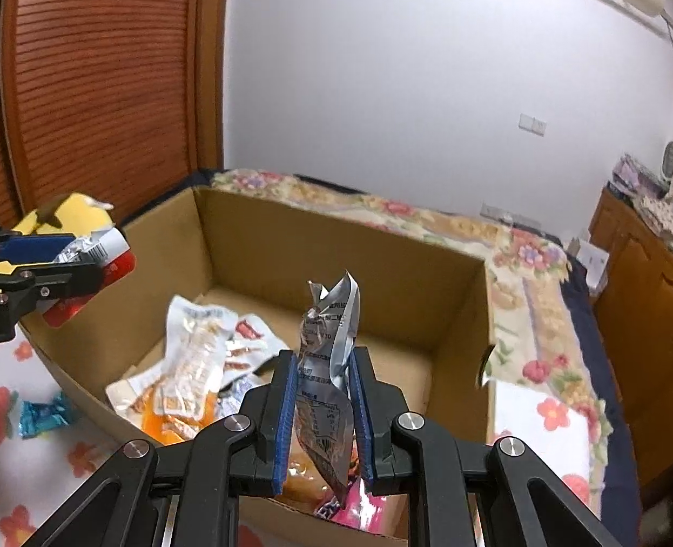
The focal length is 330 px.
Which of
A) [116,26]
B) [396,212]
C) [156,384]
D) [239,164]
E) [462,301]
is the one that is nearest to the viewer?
[156,384]

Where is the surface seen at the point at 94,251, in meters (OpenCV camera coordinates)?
(-0.138, -0.013, 0.153)

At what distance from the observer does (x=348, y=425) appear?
10.4 cm

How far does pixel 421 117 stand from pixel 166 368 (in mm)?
1884

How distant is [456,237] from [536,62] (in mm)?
1253

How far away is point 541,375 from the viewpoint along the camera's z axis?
651mm

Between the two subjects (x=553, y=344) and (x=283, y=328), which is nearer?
(x=283, y=328)

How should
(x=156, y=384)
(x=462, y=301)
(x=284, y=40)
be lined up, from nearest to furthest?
(x=156, y=384) → (x=462, y=301) → (x=284, y=40)

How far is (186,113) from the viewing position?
3.353 feet

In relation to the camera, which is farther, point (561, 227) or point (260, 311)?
point (561, 227)

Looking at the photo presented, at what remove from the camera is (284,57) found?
1717 millimetres

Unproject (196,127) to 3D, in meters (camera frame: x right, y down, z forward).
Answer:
(-0.519, -0.548, 1.080)

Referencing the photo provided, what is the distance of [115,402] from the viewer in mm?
227

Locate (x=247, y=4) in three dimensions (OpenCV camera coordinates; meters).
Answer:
(-0.543, -1.714, 1.542)

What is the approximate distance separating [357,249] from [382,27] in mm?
1800

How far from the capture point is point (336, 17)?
1.499 meters

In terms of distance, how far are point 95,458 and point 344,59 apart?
2.030 meters

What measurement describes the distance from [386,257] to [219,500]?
10.38 inches

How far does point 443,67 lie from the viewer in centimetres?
151.9

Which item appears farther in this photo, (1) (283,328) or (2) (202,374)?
(1) (283,328)

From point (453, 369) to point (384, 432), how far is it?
0.195 metres

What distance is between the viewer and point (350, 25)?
1512 millimetres

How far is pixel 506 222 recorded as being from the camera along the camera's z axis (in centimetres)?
188.6
